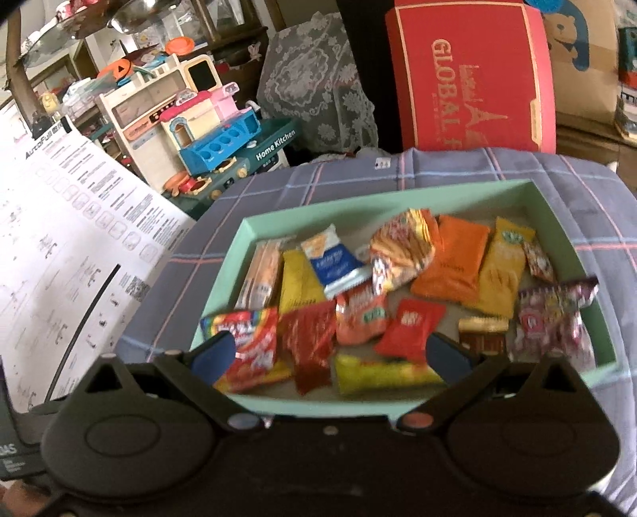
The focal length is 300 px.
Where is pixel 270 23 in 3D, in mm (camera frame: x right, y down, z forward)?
(-274, -1112, 1026)

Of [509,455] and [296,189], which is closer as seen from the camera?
[509,455]

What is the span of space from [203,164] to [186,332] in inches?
23.34

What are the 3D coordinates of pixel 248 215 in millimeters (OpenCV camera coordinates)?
(-144, -82, 508)

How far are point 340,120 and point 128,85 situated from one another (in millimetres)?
723

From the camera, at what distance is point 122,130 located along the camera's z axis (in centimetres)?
63.7

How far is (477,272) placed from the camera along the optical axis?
0.27 m

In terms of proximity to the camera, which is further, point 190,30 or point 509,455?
point 190,30

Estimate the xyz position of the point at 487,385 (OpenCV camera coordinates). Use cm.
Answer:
(4.1, 3.2, 6.4)

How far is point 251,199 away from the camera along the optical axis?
1.786 ft

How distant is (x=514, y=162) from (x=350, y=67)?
635 mm

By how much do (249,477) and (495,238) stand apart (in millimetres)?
337

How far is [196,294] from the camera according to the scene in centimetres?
40.2

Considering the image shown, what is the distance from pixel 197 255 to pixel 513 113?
657 mm

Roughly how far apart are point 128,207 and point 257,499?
2.292 ft

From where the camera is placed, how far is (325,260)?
320 millimetres

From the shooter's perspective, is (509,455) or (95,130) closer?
(509,455)

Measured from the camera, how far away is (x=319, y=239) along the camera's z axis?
0.34 metres

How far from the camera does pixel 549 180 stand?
35.7cm

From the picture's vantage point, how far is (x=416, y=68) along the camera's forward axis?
49.4 centimetres

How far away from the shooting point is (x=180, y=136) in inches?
30.88

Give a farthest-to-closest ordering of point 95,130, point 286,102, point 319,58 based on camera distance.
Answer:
point 286,102 > point 319,58 > point 95,130

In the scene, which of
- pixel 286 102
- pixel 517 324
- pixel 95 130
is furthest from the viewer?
pixel 286 102
